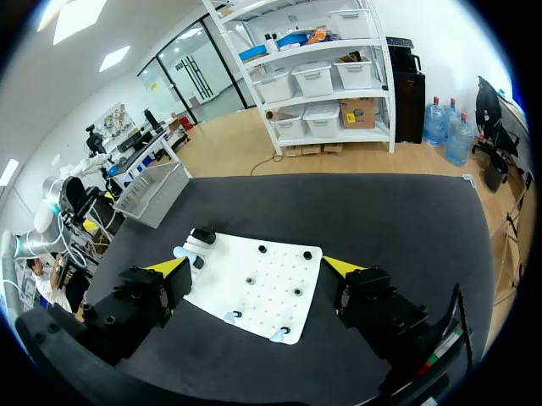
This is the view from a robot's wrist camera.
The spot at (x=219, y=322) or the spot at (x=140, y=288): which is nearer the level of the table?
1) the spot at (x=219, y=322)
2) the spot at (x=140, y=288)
1) the spot at (x=219, y=322)
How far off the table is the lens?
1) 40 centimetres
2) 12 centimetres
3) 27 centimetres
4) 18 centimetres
3) 27 centimetres
